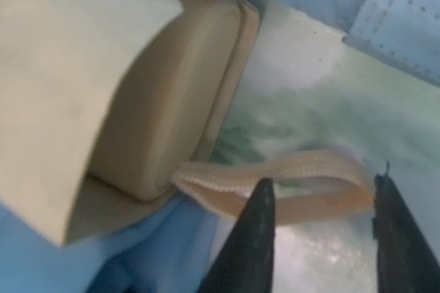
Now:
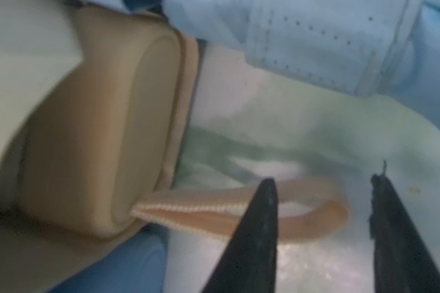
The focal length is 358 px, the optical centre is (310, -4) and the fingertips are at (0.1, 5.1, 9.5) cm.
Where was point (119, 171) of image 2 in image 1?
[172, 135]
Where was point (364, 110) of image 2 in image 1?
out of view
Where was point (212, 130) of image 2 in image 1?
[277, 102]
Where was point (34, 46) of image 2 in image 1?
out of view
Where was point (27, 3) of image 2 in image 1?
out of view
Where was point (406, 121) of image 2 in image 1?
out of view
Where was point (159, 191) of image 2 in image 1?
[196, 162]
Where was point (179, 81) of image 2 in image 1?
[232, 56]
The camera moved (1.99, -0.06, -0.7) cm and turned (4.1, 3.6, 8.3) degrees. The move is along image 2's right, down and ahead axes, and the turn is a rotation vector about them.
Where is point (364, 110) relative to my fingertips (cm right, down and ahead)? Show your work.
Same point in image 1: out of view, so can't triangulate
Estimated depth ≈ 11.0 cm
Right of the camera ≈ 1.7 cm
Down from the camera ≈ 3.3 cm
From the fingertips = (right, down, depth) − fingertips = (1.7, 3.3, 11.0) − (0.1, 5.1, 9.5) = (1.6, -1.8, 1.5) cm
Between the fingers? no
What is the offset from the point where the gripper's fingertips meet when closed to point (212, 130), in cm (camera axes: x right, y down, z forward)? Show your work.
Same point in image 1: (277, 102)
Lens distortion: small
Corrected for the turn = (277, 102) rotated by (-4.1, -3.6, -8.3) degrees = (271, 137)
Parallax in x = 271 − 212 = 59 px
Pixels from centre = 271 − 310 = -39 px
Depth = (focal length × move right − pixels from centre × move ahead) ÷ parallax = (358 × 1.99 − (-39) × (-0.7)) ÷ 59 = (712.42 − 27.3) ÷ 59 = 685.12 ÷ 59 = 11.6 cm
Right of the camera ≈ -3.2 cm
Down from the camera ≈ 4.1 cm
From the fingertips = (right, down, depth) − fingertips = (-3.2, 4.1, 11.6) − (0.1, 5.1, 9.5) = (-3.3, -1.0, 2.1) cm
Between the fingers? no
